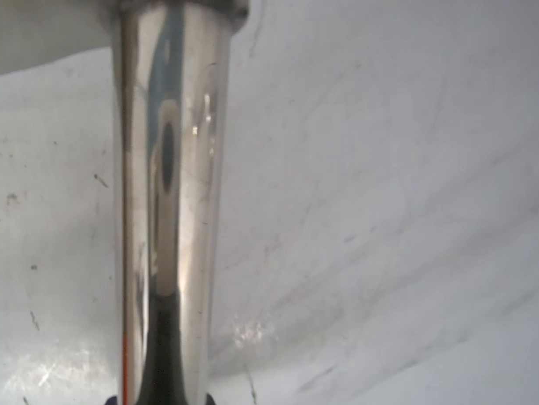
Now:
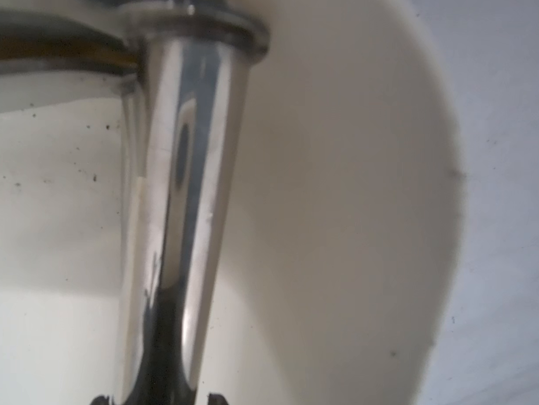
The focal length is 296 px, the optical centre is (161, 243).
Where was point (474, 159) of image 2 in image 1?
out of view
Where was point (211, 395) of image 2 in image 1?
moved
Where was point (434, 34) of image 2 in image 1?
out of view
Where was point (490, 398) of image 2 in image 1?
[323, 320]
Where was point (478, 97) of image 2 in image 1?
out of view
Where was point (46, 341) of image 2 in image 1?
out of view
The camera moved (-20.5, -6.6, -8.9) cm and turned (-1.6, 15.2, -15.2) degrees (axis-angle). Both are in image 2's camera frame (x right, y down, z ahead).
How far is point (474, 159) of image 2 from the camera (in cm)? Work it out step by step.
Same point in image 1: out of view, so can't triangulate
Depth ≈ 14.3 cm
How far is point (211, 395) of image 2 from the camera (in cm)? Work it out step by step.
Same point in image 1: it moved, so can't triangulate
Depth ≈ 9.1 cm
